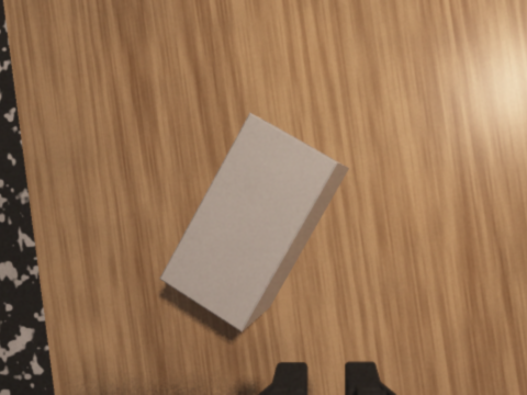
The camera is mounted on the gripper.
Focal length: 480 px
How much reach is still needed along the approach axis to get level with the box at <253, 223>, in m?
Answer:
0.062 m
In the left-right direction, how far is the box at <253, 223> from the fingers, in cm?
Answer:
3.2 cm to the left
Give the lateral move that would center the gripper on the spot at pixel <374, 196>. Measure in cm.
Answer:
2.5 cm to the right
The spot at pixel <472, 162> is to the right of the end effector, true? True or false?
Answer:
true
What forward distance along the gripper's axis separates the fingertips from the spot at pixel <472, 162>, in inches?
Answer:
3.7 in
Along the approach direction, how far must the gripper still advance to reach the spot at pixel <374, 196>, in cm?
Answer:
10.0 cm
